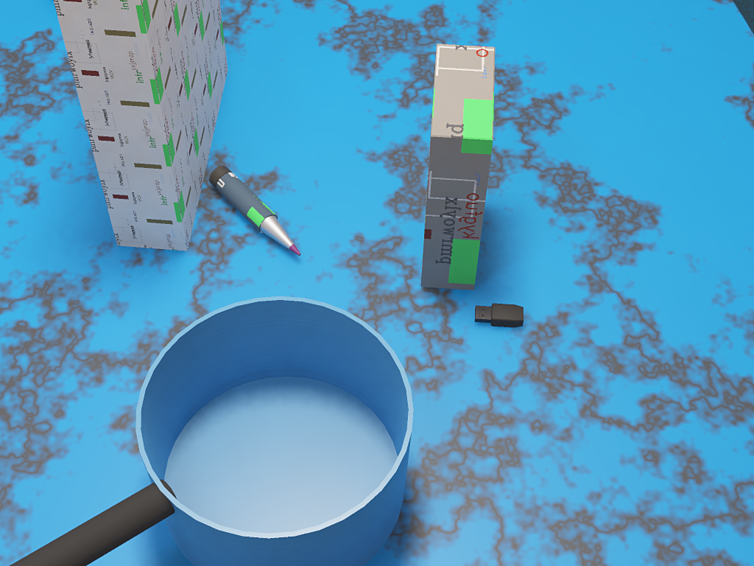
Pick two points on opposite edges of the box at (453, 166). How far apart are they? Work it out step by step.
Physical size ≈ 4.0 cm
Edges: (429, 165), (489, 169)
Size in pixels = sqrt((489 - 429)^2 + (169 - 165)^2) = 60 px
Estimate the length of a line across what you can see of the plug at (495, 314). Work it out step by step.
Physical size ≈ 3.5 cm
Edges: (475, 313), (523, 316)
Size in pixels = sqrt((523 - 475)^2 + (316 - 313)^2) = 48 px
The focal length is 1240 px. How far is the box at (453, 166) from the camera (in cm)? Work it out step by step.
Distance from the camera = focal length * physical size / size in pixels = 1240 * 4.0 / 60 = 82.7 cm
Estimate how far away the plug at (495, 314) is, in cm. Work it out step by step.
Distance from the camera = focal length * physical size / size in pixels = 1240 * 3.5 / 48 = 90.4 cm
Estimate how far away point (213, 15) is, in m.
0.978
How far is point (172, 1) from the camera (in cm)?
83.2
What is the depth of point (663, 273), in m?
0.941
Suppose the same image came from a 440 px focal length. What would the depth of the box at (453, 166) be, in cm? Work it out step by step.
Distance from the camera = focal length * physical size / size in pixels = 440 * 4.0 / 60 = 29.3 cm
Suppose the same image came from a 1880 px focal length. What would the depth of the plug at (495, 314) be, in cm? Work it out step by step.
Distance from the camera = focal length * physical size / size in pixels = 1880 * 3.5 / 48 = 137.1 cm
